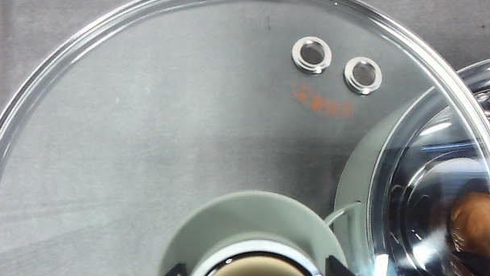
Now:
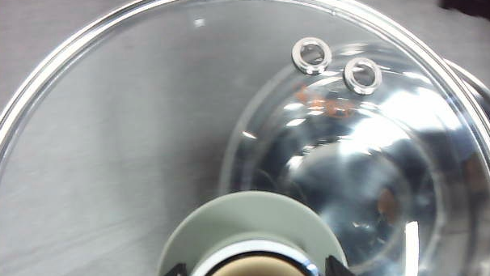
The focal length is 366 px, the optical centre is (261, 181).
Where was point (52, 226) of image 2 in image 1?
[177, 185]
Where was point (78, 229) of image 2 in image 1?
[199, 193]
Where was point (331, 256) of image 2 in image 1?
on the gripper
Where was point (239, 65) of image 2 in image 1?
[382, 62]
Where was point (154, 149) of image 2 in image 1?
[281, 131]
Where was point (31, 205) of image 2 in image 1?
[163, 163]
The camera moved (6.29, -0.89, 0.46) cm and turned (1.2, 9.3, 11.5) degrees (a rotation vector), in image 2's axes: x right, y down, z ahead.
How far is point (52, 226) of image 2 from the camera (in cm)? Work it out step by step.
Same point in image 1: (177, 185)
Lens distortion: small
Corrected for the turn = (177, 185) rotated by (-1.2, -9.3, -11.5) degrees = (115, 217)
Shift in x = 115 - 52 = 63 px
Pixels from centre = 115 - 261 = -146 px
Depth = (focal length * move right - pixels from centre * move ahead) / shift = (366 * 6.29 - (-146) * 0.46) / 63 = (2302.14 - (-67.16)) / 63 = 2369.3 / 63 = 37.6 cm
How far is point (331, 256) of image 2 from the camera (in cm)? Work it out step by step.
Same point in image 1: it moves with the camera, so can't triangulate
Depth by eye ≈ 10.5 cm
